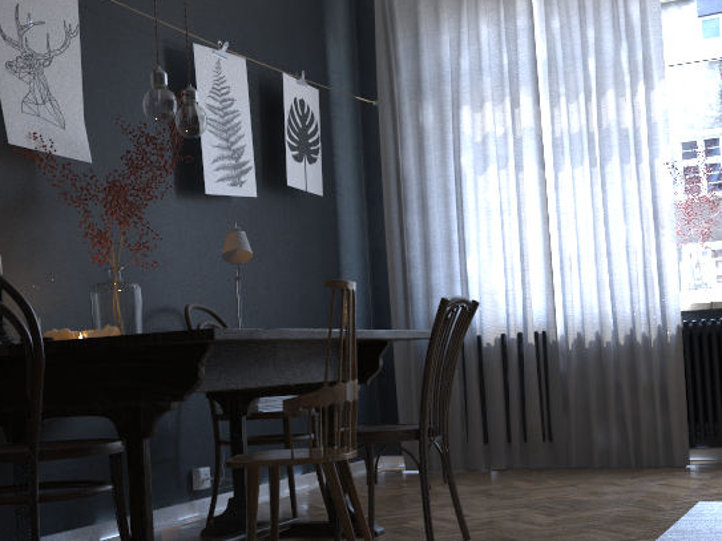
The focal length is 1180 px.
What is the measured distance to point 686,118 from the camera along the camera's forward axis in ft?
21.2

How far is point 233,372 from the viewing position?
3436mm

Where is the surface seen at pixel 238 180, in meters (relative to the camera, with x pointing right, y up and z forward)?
(-0.56, 0.41, 5.43)

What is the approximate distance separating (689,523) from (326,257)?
2908 millimetres

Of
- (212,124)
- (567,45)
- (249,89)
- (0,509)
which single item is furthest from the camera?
(567,45)

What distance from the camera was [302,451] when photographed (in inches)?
133

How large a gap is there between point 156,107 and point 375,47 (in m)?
3.43

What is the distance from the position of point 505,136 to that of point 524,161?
0.59 feet

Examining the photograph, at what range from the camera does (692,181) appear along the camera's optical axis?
6.44 metres

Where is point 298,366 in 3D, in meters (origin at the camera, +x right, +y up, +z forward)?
(-0.20, -0.31, 3.82)

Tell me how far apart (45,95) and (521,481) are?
9.65 feet

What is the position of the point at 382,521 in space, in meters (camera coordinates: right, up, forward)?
(0.08, -0.98, 4.56)

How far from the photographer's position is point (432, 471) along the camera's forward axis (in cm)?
656

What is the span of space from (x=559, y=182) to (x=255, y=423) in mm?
2087

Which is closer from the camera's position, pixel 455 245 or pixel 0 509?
pixel 0 509

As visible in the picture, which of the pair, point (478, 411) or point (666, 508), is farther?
point (478, 411)

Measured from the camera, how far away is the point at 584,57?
628 cm

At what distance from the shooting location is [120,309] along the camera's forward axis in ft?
13.6

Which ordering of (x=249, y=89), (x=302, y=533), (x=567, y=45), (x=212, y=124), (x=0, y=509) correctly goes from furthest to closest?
(x=567, y=45)
(x=249, y=89)
(x=212, y=124)
(x=302, y=533)
(x=0, y=509)

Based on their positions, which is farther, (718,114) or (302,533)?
(718,114)

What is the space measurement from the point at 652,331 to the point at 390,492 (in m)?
1.61

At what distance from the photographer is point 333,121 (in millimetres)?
6680

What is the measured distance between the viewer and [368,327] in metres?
6.89
